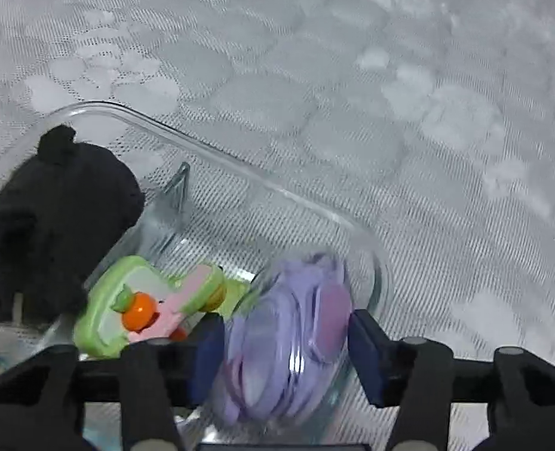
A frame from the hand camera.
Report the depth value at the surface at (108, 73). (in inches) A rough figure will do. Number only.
12
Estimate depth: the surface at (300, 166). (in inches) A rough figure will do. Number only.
11
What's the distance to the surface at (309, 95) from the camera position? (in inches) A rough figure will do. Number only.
13
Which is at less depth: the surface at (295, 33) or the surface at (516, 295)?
surface at (516, 295)
